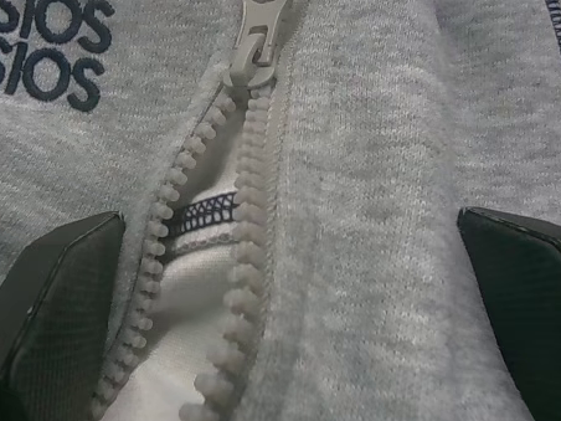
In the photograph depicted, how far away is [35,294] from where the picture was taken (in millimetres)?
64

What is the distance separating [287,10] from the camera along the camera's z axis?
0.106m

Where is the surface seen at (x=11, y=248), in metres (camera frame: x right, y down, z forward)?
(-0.052, 0.007, 0.090)

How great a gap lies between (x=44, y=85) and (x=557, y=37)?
126mm

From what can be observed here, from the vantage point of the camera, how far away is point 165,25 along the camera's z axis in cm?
11.2

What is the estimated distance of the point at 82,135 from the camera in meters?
0.105

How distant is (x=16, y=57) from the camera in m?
0.107

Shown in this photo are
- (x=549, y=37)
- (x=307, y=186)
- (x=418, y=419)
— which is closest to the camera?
(x=418, y=419)

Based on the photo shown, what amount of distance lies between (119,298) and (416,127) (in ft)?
0.210

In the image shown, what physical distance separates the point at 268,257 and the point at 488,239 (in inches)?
1.59

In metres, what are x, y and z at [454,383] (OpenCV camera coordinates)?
(0.026, 0.026, 0.075)

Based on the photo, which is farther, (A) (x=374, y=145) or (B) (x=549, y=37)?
(B) (x=549, y=37)

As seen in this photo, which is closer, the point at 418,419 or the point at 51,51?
the point at 418,419

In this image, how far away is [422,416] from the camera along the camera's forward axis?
7.0cm

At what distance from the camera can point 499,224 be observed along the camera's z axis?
8.9 cm

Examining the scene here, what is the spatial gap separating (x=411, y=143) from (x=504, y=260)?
26 millimetres

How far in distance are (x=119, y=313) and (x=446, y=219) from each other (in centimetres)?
6.2

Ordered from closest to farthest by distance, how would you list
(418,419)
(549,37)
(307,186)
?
(418,419), (307,186), (549,37)

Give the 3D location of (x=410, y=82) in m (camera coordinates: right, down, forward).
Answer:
(0.025, -0.025, 0.097)

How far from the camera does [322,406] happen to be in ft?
0.238

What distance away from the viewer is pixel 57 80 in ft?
0.352

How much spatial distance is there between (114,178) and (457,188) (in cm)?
7.3

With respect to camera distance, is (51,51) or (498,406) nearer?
(498,406)
